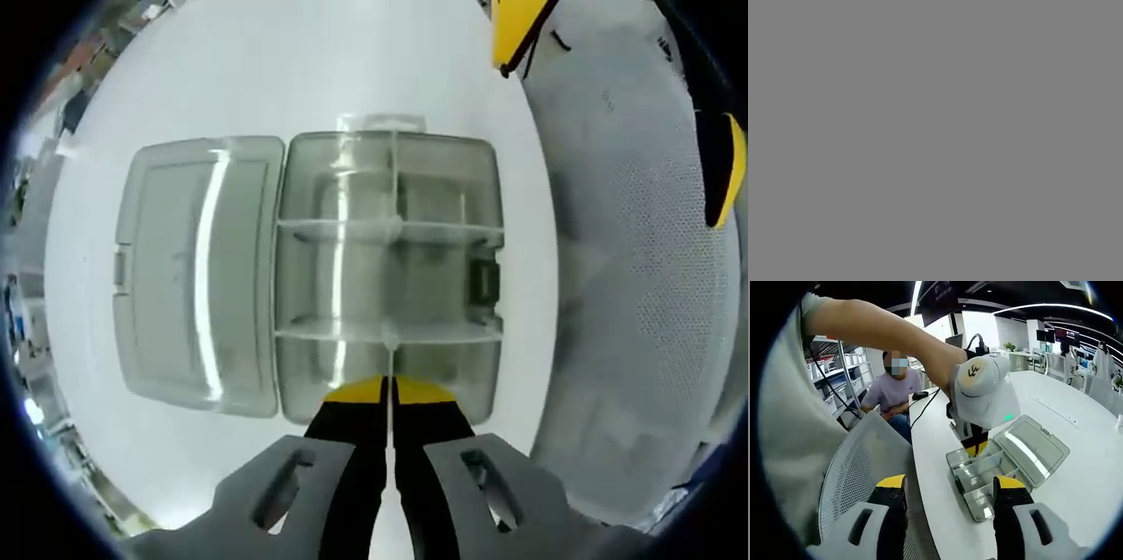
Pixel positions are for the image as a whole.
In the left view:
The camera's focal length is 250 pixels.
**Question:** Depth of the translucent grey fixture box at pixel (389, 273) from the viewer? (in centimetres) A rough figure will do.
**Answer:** 16 centimetres

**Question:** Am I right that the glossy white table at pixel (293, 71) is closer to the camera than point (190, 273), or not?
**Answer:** no

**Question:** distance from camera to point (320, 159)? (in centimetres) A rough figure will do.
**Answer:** 13 centimetres

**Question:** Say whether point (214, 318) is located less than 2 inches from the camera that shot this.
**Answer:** no

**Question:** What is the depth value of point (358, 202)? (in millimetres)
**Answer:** 162 millimetres

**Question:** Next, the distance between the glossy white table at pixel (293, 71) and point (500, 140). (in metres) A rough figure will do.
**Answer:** 0.21 metres

